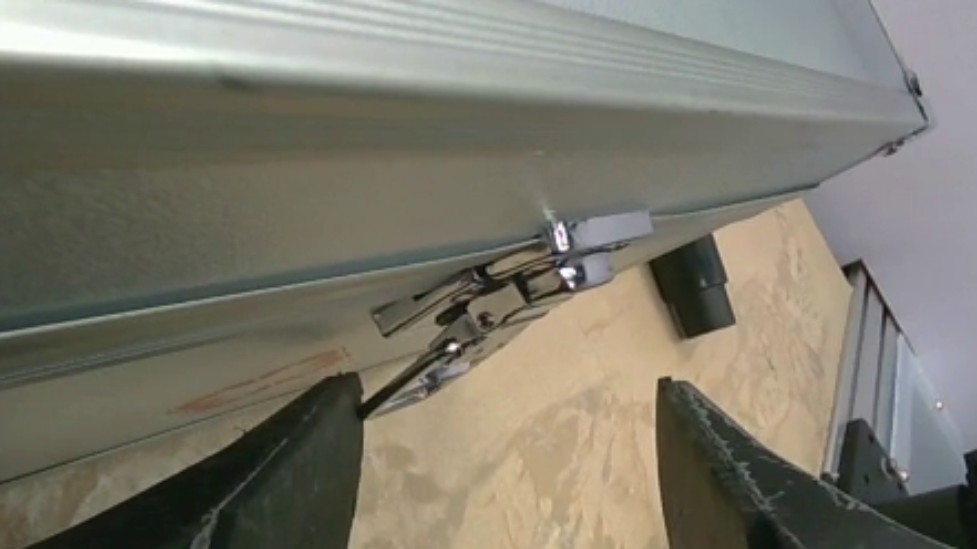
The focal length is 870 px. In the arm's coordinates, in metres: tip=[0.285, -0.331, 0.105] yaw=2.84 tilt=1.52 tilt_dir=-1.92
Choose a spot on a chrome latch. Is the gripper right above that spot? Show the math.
Chrome latch: pixel (497, 302)
Where the gripper would land: (211, 535)
Gap right in the image ≈ -0.011 m, ignoring height (the point only appears right of the landing spot because of the viewpoint)
Gap up in the image ≈ 0.011 m
Image right, in the arm's axes = (cos(yaw), sin(yaw)) = (cos(2.84), sin(2.84)) = (-0.955, 0.297)
Image up, in the arm's axes = (-sin(yaw), cos(yaw)) = (-0.297, -0.955)
Move = gap right * image right + gap up * image up = -0.011 * (-0.955, 0.297) + 0.011 * (-0.297, -0.955) = (0.007, -0.014) m
New position = tip + move = (0.285, -0.331) + (0.007, -0.014) = (0.292, -0.345) m
Distance to move = sqrt(0.007^2 + (-0.014)^2) = 0.016 m
Lined up (within 0.02 m)? 0.016 < 0.02, so yes
